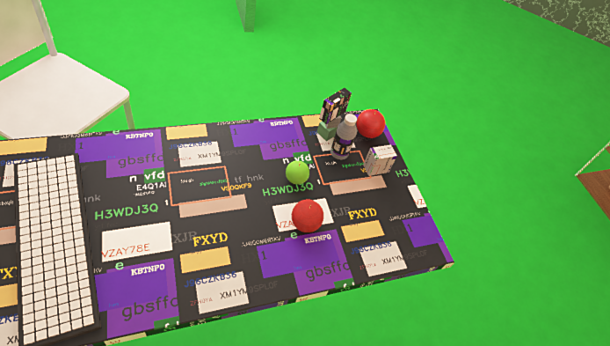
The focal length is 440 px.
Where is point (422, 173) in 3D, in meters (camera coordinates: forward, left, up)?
(2.446, -0.668, 0.001)

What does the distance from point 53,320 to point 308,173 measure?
0.61 metres

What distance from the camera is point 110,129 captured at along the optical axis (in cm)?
229.8

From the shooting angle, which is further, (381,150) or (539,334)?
(539,334)

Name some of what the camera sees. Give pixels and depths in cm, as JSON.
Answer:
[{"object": "keyboard", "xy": [53, 253], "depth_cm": 91.7}, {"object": "bottle", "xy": [344, 137], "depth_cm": 113.2}, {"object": "box", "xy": [380, 160], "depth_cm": 113.4}]

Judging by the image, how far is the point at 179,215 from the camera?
3.367ft

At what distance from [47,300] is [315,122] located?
76.5 cm

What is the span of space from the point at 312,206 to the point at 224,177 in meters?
0.25

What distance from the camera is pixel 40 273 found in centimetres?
89.0

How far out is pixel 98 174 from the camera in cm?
105.9

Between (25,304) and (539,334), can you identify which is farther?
(539,334)

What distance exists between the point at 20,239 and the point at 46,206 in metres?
0.08

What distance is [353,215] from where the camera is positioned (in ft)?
3.60

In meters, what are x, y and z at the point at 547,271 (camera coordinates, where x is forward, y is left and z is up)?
(2.173, -1.233, -0.500)

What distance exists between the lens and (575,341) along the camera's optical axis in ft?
6.46

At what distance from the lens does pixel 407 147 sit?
254.8 centimetres

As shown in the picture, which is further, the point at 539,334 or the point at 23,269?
the point at 539,334

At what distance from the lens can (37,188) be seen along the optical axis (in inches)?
39.18
